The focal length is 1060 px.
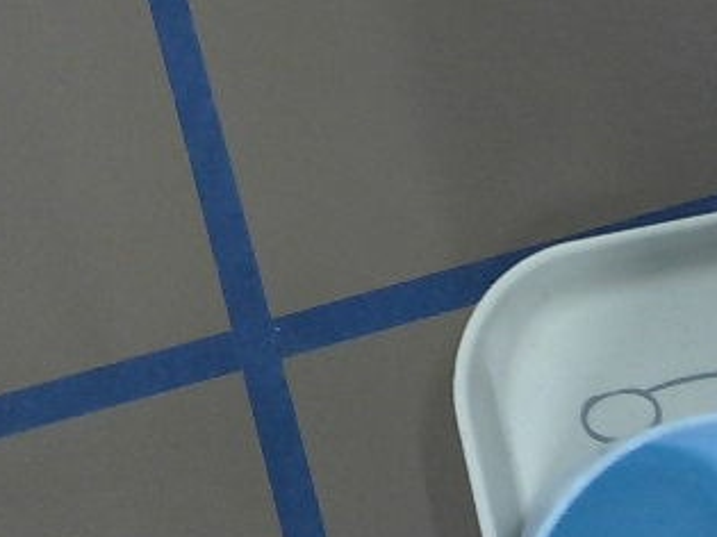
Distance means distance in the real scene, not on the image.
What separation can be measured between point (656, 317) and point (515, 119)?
0.191 ft

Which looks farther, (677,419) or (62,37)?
(62,37)

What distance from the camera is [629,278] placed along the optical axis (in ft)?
0.821

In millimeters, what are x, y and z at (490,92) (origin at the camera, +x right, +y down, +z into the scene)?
(33, -44, 261)

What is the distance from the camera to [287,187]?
26.1cm

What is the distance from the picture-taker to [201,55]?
0.868 feet

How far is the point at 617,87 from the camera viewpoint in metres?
0.260

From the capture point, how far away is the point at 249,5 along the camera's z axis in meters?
0.266

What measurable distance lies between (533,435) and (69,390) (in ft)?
0.362

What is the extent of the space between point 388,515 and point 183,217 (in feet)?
0.283

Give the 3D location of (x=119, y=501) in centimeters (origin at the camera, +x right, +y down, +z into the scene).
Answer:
(-5.6, 5.4, 25.5)

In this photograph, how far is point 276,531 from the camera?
25.2 cm

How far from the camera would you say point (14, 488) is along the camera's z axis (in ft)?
0.840

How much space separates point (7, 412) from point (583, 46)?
16.6 centimetres

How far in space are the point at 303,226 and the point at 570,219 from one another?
0.065 metres

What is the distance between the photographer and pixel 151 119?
264 millimetres

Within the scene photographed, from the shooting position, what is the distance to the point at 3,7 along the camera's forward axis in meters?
0.269

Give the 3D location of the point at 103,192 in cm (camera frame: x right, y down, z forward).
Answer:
(-6.3, -1.9, 26.3)

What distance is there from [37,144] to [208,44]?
4.9 cm
